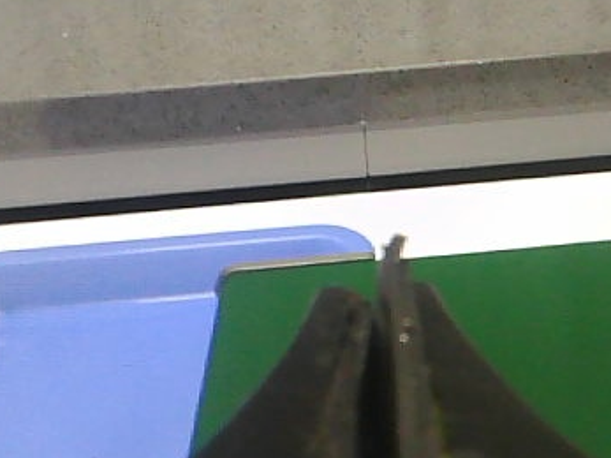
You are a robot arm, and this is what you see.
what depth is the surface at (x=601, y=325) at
37.6 cm
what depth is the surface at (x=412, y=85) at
56.7 cm
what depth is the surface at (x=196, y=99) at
57.8 cm
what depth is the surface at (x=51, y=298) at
54.5 cm
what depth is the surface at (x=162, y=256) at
53.1 cm
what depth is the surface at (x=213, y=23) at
66.8 cm
